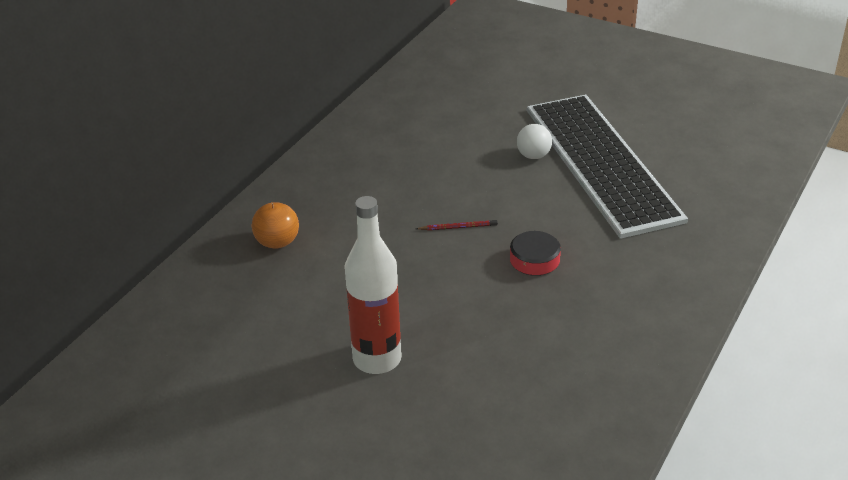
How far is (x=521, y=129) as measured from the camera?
2286 millimetres

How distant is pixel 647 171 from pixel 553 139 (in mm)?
198

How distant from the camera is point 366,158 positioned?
2.222 meters

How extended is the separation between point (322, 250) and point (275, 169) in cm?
26.6

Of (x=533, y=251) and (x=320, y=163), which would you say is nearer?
(x=533, y=251)

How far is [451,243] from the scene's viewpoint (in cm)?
201.6

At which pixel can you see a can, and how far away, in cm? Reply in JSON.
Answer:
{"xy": [535, 253], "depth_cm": 193.5}

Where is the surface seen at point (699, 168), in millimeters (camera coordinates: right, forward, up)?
(516, 2171, 134)

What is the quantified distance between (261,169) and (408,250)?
444 millimetres

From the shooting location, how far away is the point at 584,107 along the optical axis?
2314 mm

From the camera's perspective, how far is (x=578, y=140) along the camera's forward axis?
222.7 cm

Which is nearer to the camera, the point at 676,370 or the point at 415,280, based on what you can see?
the point at 676,370

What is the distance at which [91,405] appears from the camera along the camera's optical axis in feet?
5.706

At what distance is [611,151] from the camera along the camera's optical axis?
2.191 meters

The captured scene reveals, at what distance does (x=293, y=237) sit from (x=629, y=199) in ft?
1.972

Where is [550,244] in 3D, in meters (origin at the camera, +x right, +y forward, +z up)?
(0.213, 1.953, -0.008)

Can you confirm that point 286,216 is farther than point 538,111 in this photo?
No

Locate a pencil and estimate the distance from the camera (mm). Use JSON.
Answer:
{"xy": [459, 225], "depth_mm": 2043}

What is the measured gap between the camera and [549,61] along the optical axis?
2.486 m
